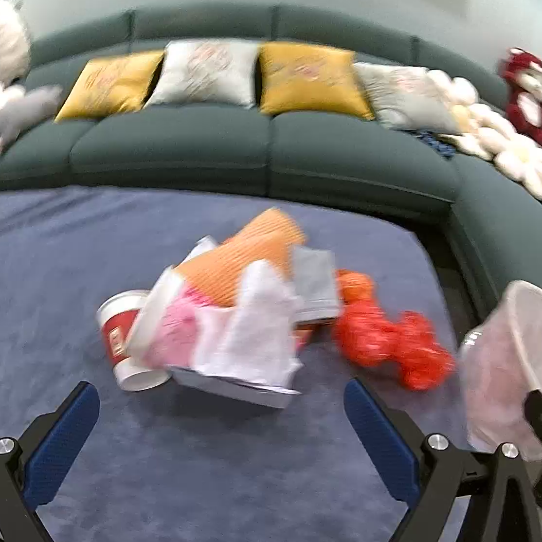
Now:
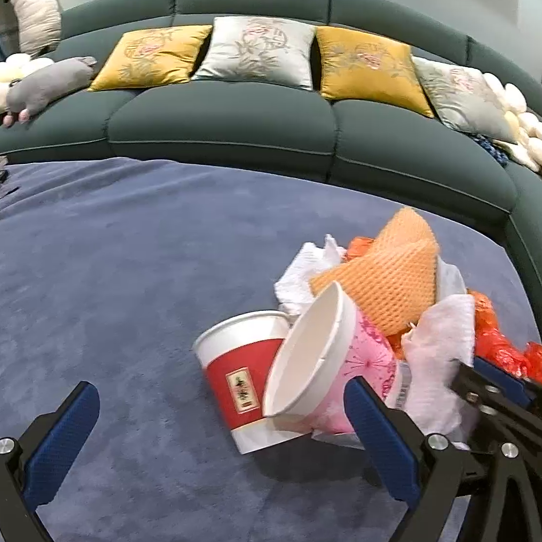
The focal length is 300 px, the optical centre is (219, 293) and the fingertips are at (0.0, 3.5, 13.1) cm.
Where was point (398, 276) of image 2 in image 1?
[243, 260]
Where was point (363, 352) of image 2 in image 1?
[180, 311]
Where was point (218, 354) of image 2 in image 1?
[105, 321]
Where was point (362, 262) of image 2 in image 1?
[213, 252]
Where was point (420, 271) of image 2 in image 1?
[268, 255]
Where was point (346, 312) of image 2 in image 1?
[168, 283]
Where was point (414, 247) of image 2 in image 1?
[264, 237]
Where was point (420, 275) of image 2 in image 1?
[268, 259]
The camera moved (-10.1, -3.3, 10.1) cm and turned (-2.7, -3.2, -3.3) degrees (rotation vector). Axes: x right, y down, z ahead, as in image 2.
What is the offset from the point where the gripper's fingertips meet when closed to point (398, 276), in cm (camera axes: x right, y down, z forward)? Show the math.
In image 1: (243, 260)
Lens distortion: too large to triangulate
Depth by eye ≈ 21.1 cm
Right of the camera ≈ 14.4 cm
Down from the camera ≈ -1.4 cm
From the fingertips = (right, down, depth) − fingertips = (14.4, -1.4, 21.1) − (0.0, 3.5, 13.1) = (14.4, -4.9, 8.0) cm
Would the fingertips close on that exact spot? no
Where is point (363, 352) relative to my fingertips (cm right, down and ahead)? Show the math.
In image 1: (180, 311)
Lens distortion: too large to triangulate
Depth by eye ≈ 15.8 cm
Right of the camera ≈ 8.4 cm
Down from the camera ≈ 3.4 cm
From the fingertips = (right, down, depth) − fingertips = (8.4, 3.4, 15.8) − (0.0, 3.5, 13.1) = (8.4, -0.1, 2.7) cm
Would the fingertips close on that exact spot? no
